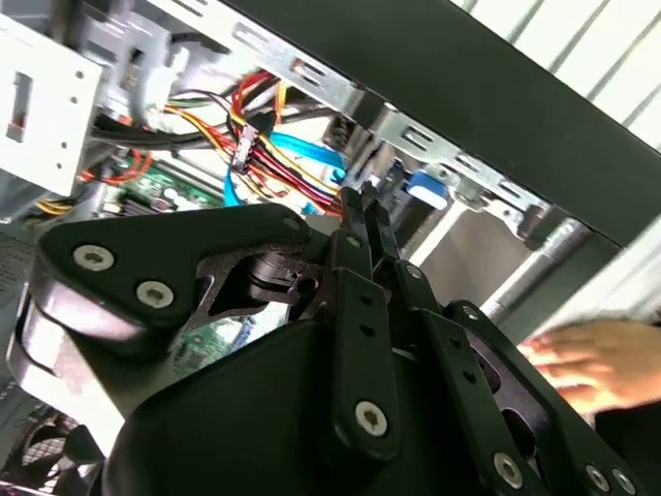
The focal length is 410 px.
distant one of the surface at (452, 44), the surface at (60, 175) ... surface at (60, 175)
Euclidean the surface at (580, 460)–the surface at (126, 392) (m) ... 0.088
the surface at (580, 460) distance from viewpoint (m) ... 0.082
